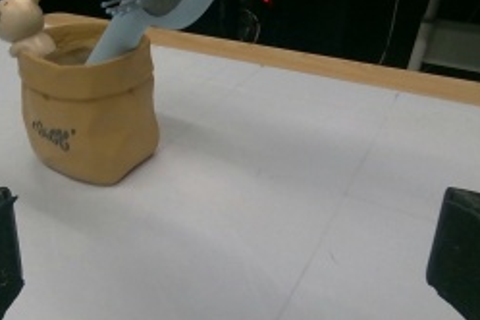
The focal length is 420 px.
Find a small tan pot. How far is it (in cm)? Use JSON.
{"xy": [87, 108], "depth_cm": 22.2}
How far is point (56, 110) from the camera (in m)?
0.226
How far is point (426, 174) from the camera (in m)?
0.250
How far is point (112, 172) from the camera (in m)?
0.247
